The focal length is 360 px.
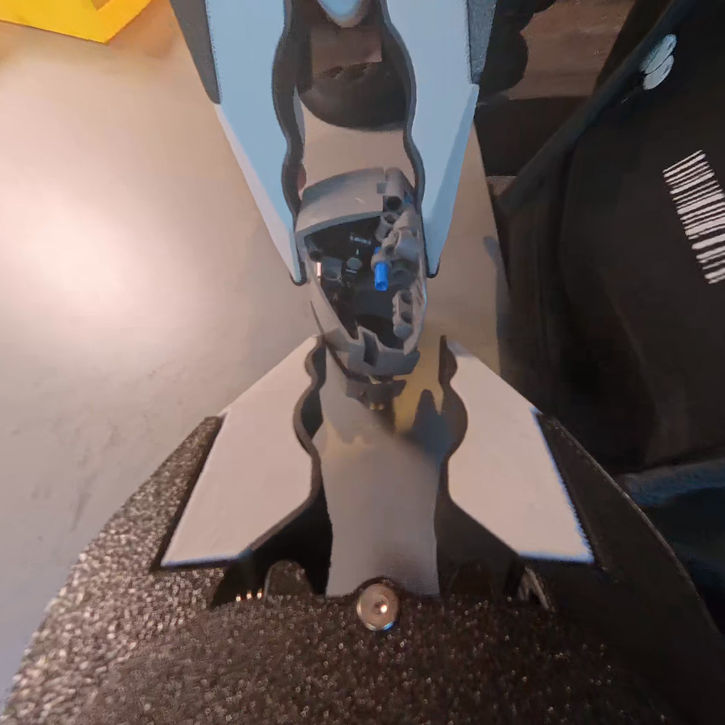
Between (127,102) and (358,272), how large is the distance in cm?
28.4

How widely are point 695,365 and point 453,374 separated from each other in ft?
0.220

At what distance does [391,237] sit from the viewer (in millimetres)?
124

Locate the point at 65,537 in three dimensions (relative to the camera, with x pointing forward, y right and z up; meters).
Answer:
(0.166, -0.128, -0.076)

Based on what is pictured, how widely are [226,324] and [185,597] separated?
16.7 cm

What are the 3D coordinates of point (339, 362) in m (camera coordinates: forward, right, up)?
(0.140, -0.008, 0.000)

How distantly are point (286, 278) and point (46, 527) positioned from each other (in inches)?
6.38

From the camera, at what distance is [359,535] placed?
0.157 m

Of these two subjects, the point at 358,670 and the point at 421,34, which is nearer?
the point at 358,670

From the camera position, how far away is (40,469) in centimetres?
18.0

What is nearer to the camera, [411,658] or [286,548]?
[411,658]

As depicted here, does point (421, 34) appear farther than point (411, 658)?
Yes

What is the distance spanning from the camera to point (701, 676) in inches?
1.72

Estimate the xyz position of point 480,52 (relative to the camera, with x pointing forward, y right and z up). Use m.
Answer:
(0.116, 0.038, 0.098)

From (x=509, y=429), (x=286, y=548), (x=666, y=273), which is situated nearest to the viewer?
(x=286, y=548)

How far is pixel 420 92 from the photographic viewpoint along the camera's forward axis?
0.122 meters

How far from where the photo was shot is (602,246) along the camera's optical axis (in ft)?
0.440

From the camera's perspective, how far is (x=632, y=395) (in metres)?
0.122

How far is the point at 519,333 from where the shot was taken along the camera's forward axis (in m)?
0.191

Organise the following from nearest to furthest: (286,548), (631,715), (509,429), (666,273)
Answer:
(631,715)
(286,548)
(509,429)
(666,273)

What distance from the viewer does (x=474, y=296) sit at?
8.09 inches

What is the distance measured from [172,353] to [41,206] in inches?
5.86

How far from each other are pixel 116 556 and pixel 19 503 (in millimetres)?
159
